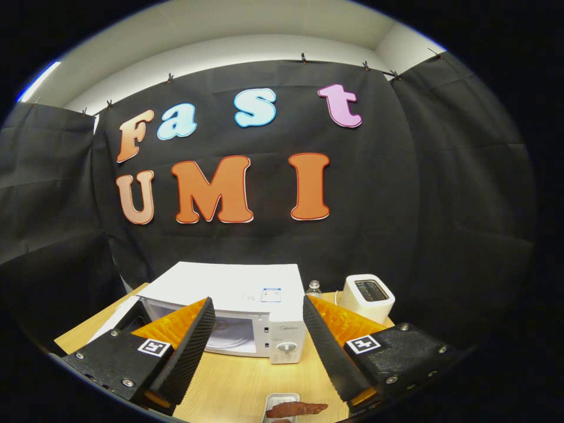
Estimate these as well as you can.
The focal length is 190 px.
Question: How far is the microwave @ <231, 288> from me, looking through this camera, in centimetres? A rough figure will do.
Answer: about 44 cm

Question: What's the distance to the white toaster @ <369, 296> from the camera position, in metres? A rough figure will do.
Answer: about 0.50 m

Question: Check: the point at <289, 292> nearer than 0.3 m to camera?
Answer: no

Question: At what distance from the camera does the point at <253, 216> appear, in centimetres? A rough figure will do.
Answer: about 78 cm

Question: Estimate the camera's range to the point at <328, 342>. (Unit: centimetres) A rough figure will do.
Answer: about 8 cm

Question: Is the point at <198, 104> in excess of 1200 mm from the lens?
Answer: no

